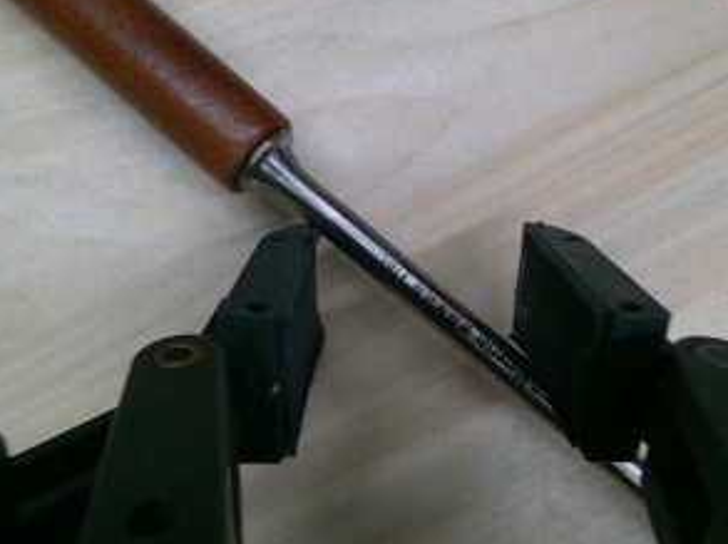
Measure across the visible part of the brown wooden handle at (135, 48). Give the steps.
Physical size ≈ 1.7 cm
Opposite edges: (108, 81), (165, 15)
Size in the image = √((165 - 108)² + (81 - 15)²) = 87 px
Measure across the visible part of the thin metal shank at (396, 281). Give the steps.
Physical size ≈ 6.6 cm
Opposite edges: (256, 155), (546, 416)
Size in the image = √((546 - 256)² + (416 - 155)²) = 390 px
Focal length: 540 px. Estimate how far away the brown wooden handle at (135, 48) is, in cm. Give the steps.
Depth = focal length · physical size / size in the image = 540 · 1.7 / 87 = 10.6 cm
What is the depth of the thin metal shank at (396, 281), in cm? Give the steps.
Depth = focal length · physical size / size in the image = 540 · 6.6 / 390 = 9.1 cm
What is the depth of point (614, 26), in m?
0.121
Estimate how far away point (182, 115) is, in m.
0.099
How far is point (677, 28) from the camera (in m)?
0.122
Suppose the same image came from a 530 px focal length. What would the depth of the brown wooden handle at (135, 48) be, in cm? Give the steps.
Depth = focal length · physical size / size in the image = 530 · 1.7 / 87 = 10.4 cm
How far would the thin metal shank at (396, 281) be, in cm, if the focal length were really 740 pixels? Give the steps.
Depth = focal length · physical size / size in the image = 740 · 6.6 / 390 = 12.5 cm
